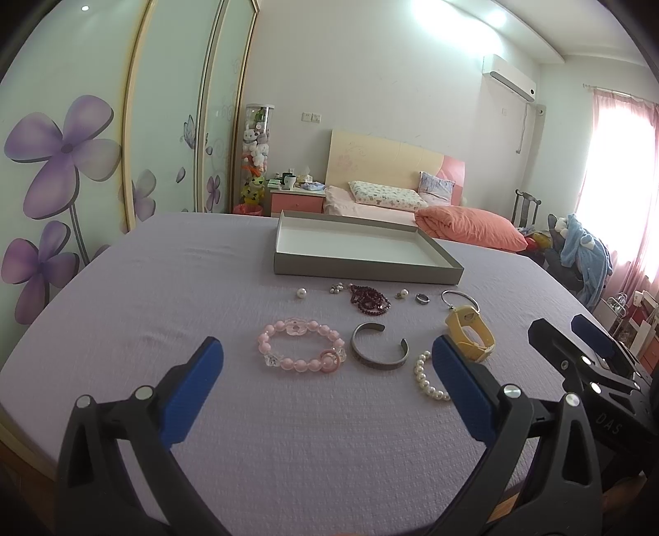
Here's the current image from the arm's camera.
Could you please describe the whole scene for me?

Several pieces of jewellery lie on a pale purple surface in front of a shallow, empty tray, with black and blue gripper jaws in the foreground. Behind them is a bright bedroom with a bed, a flower-patterned wardrobe and pink curtains by a sunny window.

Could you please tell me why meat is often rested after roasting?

Resting lets the juices settle, so the meat loses less of them when it is sliced.

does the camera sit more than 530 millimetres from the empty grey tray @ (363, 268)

No

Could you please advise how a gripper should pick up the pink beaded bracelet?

Gently, pinching a few beads

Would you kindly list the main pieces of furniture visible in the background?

Bed, bedside cabinet, sliding-door wardrobe, chair

